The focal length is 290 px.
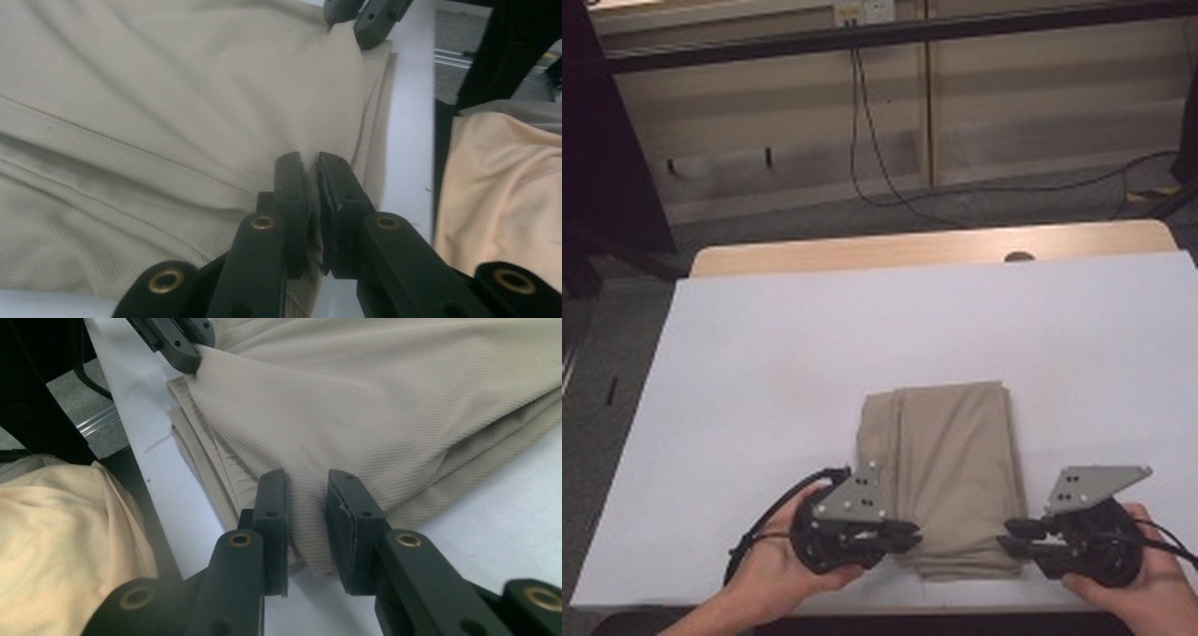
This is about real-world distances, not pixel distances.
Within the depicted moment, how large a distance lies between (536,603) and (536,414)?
0.10m

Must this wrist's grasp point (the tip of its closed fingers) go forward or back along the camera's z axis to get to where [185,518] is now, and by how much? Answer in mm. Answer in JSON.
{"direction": "forward", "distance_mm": 28}

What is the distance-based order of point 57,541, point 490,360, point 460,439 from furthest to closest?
point 57,541 → point 490,360 → point 460,439

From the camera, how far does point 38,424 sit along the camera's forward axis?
14.60 inches

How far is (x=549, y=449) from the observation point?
12.6 cm

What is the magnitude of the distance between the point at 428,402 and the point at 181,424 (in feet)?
0.43

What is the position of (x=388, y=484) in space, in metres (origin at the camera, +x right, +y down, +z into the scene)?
(0.039, 0.003, 0.104)

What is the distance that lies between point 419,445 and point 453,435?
1.5 centimetres

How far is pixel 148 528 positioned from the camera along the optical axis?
0.25 m

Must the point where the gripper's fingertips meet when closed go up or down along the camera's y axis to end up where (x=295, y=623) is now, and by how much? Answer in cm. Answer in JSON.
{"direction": "down", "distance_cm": 5.1}

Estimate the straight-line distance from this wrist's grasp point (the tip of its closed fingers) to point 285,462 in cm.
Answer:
1.4

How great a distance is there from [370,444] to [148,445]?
0.13m

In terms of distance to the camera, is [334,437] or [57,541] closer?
[334,437]

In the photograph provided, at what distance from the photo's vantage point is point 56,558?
201 mm

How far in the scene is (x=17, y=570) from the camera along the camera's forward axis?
0.636 ft

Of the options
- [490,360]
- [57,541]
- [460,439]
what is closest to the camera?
[460,439]

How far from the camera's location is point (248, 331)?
0.20 m

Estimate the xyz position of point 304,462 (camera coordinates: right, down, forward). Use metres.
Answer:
(0.009, -0.006, 0.110)

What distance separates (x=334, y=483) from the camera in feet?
0.29

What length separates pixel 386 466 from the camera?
0.11 meters

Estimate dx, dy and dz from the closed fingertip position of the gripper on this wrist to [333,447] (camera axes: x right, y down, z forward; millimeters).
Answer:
(12, -18, 4)

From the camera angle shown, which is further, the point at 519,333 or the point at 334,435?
the point at 519,333

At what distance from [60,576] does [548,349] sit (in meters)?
0.31

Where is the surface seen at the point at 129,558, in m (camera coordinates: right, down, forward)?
(-0.113, 0.061, 0.215)

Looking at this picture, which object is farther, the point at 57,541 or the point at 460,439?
the point at 57,541

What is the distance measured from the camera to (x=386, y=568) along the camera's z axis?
62 mm

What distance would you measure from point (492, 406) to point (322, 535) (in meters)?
0.09
